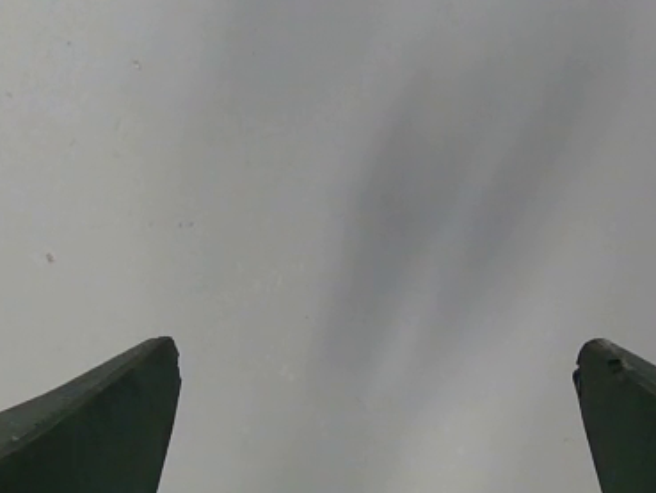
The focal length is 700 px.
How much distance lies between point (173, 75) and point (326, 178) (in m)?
0.073

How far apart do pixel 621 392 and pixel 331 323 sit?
161 mm

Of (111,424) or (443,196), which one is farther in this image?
(443,196)

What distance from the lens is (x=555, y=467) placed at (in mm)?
266

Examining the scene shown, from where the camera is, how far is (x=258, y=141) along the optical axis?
27.6 centimetres

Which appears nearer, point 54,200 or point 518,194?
point 518,194

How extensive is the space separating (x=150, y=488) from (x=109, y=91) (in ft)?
0.629

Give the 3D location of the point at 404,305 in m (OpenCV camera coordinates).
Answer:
(0.030, 0.023, 0.271)

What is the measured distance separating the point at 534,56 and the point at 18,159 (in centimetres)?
20.8

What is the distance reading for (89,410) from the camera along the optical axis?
4.27 inches

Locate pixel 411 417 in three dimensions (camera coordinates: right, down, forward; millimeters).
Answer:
(34, 68, 273)

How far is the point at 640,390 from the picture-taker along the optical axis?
0.114 m

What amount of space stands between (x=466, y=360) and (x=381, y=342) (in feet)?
0.112

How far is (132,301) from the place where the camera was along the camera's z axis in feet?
0.945

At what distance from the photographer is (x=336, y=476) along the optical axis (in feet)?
0.916

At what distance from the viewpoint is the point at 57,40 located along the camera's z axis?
286mm

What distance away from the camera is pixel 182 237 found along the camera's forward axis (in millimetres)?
283

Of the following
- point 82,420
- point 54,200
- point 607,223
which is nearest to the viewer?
point 82,420

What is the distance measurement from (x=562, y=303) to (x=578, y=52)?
9.5cm

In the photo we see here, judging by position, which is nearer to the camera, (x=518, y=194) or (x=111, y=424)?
(x=111, y=424)

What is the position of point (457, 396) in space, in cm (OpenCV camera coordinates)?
(5.1, 5.9, 27.0)

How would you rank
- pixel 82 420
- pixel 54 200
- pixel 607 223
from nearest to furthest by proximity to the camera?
pixel 82 420 → pixel 607 223 → pixel 54 200

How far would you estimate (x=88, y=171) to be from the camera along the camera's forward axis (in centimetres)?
28.8
